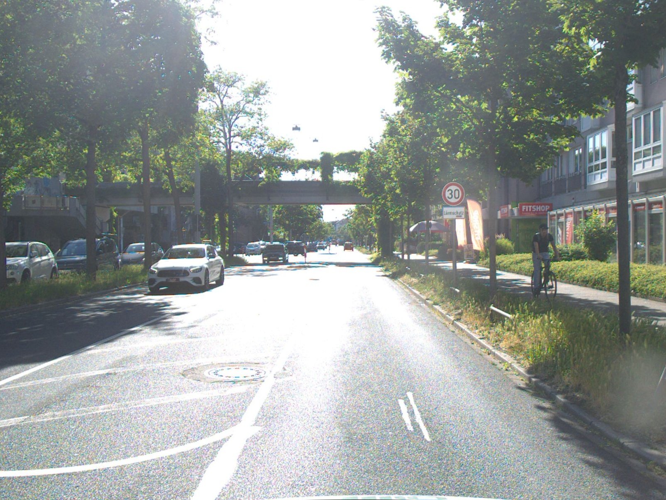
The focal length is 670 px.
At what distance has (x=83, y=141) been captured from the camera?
23.8 metres

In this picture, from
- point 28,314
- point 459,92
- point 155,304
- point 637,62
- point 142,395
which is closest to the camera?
point 142,395

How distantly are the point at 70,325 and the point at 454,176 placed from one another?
11.3m

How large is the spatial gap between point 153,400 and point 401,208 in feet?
84.3

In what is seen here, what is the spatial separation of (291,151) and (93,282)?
28758 mm

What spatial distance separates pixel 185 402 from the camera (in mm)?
6588

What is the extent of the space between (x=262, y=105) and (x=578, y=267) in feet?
113

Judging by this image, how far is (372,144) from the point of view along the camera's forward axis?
39.8 metres

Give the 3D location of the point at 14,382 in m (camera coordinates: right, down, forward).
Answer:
(-3.63, 1.44, 7.81)

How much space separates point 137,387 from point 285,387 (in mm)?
1561

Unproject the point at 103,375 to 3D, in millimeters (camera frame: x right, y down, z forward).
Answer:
(-2641, 1377, 7875)

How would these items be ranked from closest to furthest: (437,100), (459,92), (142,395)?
(142,395)
(459,92)
(437,100)

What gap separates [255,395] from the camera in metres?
6.91

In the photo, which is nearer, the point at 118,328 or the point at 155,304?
the point at 118,328

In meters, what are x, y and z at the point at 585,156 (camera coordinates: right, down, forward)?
(13.86, -4.87, 36.45)

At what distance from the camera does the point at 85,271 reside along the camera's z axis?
91.7 feet

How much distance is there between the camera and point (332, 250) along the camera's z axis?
78940mm

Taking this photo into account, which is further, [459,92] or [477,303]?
[477,303]

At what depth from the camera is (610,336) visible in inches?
305

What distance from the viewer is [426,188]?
24880 mm

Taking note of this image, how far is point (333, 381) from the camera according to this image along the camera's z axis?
7798 mm

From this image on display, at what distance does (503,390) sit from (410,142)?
13.7m

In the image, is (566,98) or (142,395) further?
(566,98)
